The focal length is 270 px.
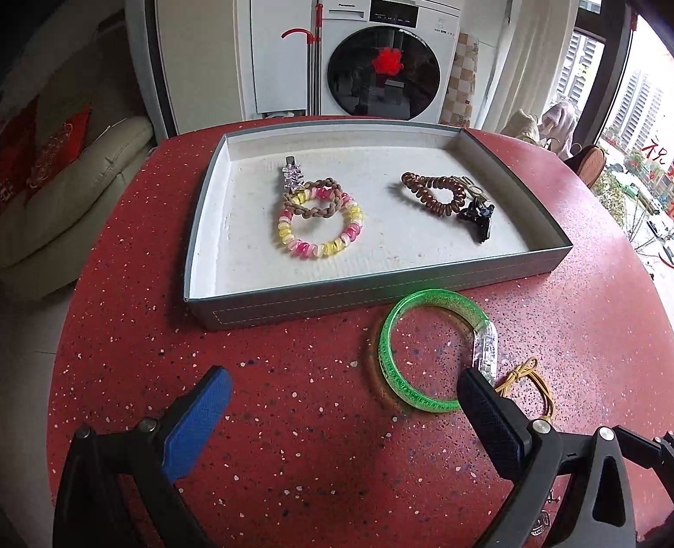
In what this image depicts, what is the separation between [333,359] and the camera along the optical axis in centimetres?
14.6

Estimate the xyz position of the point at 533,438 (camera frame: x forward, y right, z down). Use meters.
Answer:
(0.055, 0.061, 0.050)

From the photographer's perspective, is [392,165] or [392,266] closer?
[392,266]

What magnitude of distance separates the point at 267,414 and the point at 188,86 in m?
0.98

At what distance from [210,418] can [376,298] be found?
0.11 meters

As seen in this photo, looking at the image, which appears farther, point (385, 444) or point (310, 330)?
point (310, 330)

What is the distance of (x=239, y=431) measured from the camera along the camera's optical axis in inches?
4.65

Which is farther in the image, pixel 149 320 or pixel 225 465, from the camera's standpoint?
pixel 149 320

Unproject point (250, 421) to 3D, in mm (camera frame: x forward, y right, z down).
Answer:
(122, -46, 78)

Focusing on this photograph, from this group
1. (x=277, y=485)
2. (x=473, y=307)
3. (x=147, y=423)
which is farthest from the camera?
(x=473, y=307)

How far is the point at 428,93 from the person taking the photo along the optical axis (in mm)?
992

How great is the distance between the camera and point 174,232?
8.14 inches

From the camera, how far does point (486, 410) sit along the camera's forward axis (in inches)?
3.00

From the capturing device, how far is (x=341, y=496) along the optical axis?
0.327ft

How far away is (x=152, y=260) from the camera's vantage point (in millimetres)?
187

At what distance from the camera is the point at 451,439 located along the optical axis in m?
0.12

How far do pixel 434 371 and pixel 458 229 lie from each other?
124 millimetres

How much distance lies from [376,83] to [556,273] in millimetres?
1122

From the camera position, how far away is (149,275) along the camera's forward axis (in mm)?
178

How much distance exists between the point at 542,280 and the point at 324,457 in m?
0.22

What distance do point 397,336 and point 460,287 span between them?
5.8 cm

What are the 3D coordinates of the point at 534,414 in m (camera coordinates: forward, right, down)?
(0.121, 0.128, 0.089)

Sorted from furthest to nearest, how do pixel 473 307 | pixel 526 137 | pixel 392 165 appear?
pixel 526 137 → pixel 392 165 → pixel 473 307
